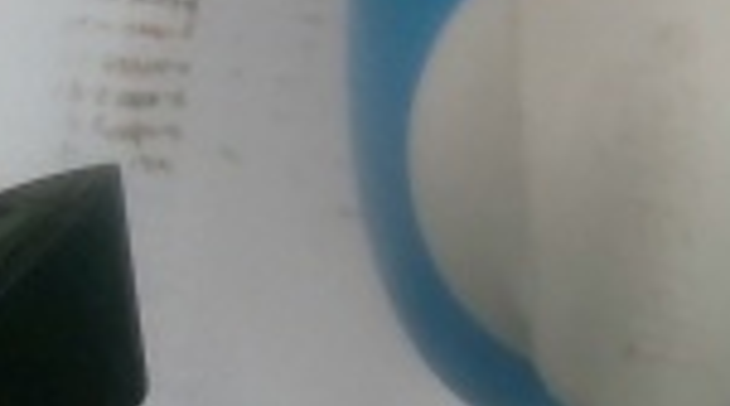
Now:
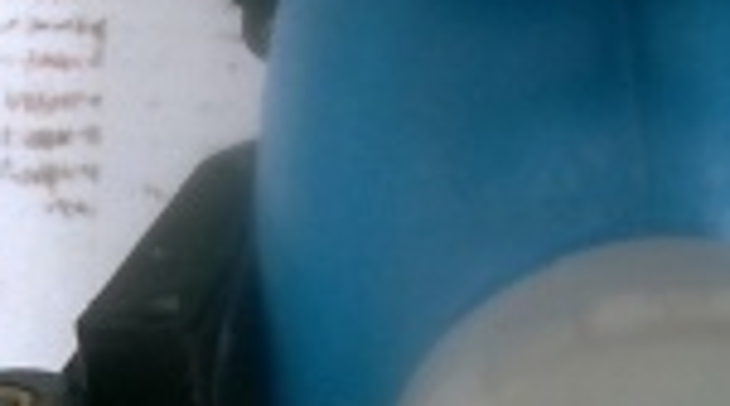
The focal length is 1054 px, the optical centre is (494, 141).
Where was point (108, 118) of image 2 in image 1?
[194, 84]
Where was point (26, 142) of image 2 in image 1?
[118, 102]
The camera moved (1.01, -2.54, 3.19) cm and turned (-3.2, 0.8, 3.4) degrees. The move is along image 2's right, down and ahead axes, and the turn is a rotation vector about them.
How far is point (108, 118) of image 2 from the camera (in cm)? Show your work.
In image 1: (194, 84)
Lens distortion: small
With the camera's turn undone = (194, 84) rotated by (3.2, -0.8, -3.4) degrees = (172, 43)
Shift in y = 43 − 118 = -75 px
Pixels from centre = 43 − 141 = -98 px
Depth = (focal length × move down − pixels from centre × move ahead) / shift = (1054 × (-2.54) − (-98) × 3.19) / (-75) = (-2677.16 − (-312.62)) / (-75) = -2364.54 / (-75) = 31.5 cm
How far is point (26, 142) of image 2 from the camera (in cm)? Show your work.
In image 1: (118, 102)
Lens distortion: small
With the camera's turn undone = (118, 102) rotated by (3.2, -0.8, -3.4) degrees = (97, 66)
Shift in y = 66 − 142 = -76 px
Pixels from centre = 66 − 141 = -75 px
Depth = (focal length × move down − pixels from centre × move ahead) / shift = (1054 × (-2.54) − (-75) × 3.19) / (-76) = (-2677.16 − (-239.25)) / (-76) = -2437.91 / (-76) = 32.1 cm
